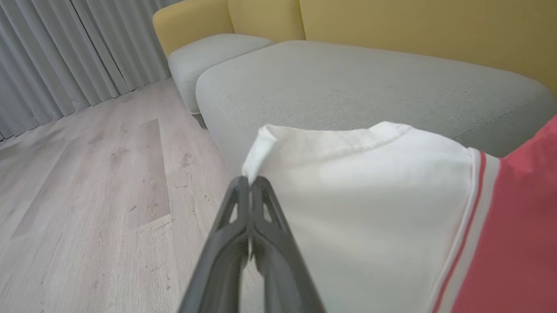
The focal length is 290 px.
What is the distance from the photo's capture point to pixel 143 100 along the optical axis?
254.1 cm

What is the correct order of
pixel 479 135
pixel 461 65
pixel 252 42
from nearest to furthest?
pixel 479 135 < pixel 461 65 < pixel 252 42

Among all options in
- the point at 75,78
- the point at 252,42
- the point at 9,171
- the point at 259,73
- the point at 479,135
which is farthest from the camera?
the point at 75,78

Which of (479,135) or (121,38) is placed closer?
(479,135)

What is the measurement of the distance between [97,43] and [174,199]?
8.387ft

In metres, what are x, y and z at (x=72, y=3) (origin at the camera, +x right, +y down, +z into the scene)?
(-1.963, -1.473, 2.536)

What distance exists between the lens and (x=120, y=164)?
147.2 cm

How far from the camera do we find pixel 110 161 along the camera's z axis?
60.93 inches

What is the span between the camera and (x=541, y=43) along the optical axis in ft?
1.916

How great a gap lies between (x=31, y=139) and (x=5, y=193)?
1170 millimetres

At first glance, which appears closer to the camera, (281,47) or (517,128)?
(517,128)

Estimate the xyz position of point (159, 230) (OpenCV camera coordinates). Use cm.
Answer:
(-41.3, 25.5, 95.3)

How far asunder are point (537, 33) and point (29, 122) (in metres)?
3.773

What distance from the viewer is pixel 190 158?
1.348m

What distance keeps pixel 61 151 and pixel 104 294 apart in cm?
162.4

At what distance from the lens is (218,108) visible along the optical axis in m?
0.895

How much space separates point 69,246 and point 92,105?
246.8 centimetres

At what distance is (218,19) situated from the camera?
231.7 centimetres

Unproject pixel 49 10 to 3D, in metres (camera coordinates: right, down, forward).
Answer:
(-2.165, -1.392, 2.475)

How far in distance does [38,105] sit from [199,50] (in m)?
2.200

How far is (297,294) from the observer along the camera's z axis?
0.200 ft

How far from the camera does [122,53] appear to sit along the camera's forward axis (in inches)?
112.89

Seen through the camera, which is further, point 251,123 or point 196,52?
point 196,52
